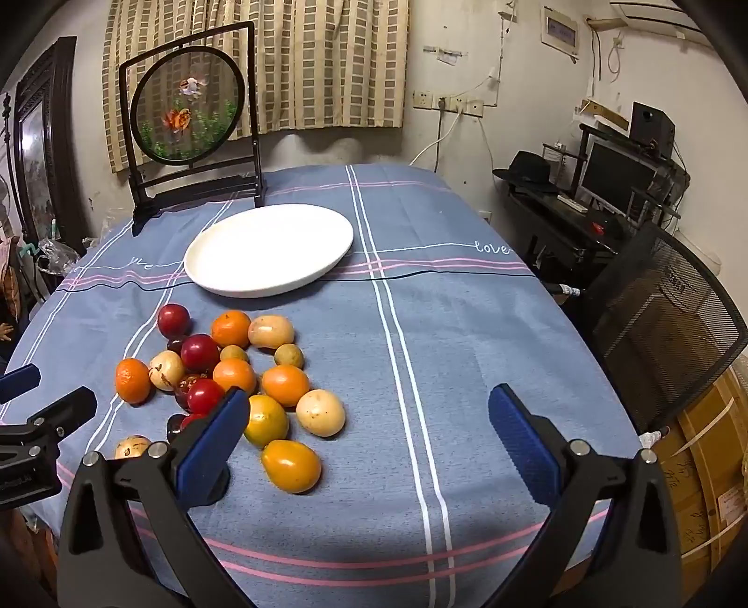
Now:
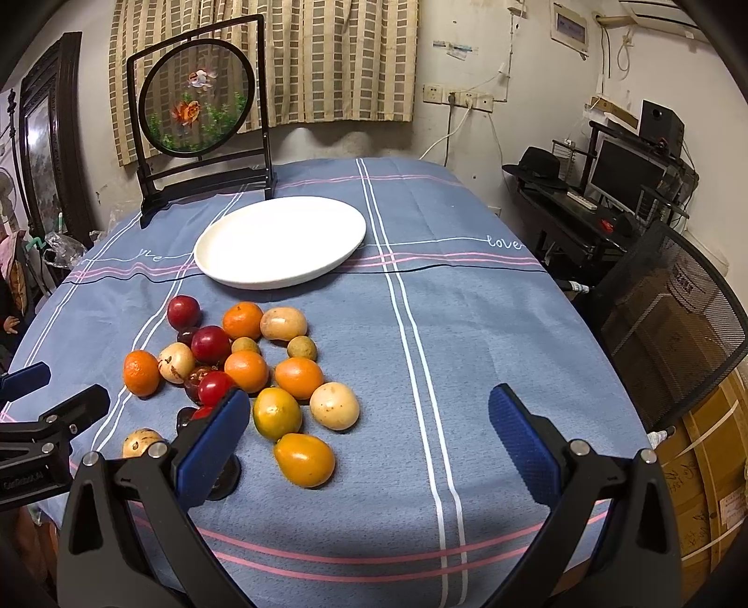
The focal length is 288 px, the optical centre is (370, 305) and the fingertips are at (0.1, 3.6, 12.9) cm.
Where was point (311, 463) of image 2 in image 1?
[298, 469]
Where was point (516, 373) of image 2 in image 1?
[503, 378]
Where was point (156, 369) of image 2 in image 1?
[147, 377]
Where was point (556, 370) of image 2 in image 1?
[543, 374]
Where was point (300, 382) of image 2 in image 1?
[287, 389]
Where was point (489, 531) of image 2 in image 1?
[478, 535]
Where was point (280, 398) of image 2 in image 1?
[267, 405]
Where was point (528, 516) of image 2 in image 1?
[516, 520]
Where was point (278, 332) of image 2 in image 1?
[265, 340]
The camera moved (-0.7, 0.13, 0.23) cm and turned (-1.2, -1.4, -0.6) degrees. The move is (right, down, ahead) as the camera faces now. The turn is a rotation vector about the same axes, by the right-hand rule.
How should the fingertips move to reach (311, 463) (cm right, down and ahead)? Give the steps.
Same point in image 1: (298, 469)
Lens distortion: too large to triangulate
Depth ~ 16.3 cm
Right of the camera ~ -3.8 cm
Down from the camera ~ 10.2 cm
From the fingertips = (right, down, depth) - fingertips = (-3.8, 10.2, 16.3) - (0.1, 3.6, 12.9) = (-3.9, 6.6, 3.4) cm
Between the fingers? no
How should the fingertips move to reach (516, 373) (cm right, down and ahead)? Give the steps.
Same point in image 1: (503, 378)
Lens distortion: too large to triangulate
Depth ~ 24.1 cm
Right of the camera ~ 13.7 cm
Down from the camera ~ 6.4 cm
From the fingertips = (right, down, depth) - fingertips = (13.7, 6.4, 24.1) - (0.1, 3.6, 12.9) = (13.6, 2.8, 11.2) cm
Between the fingers? no
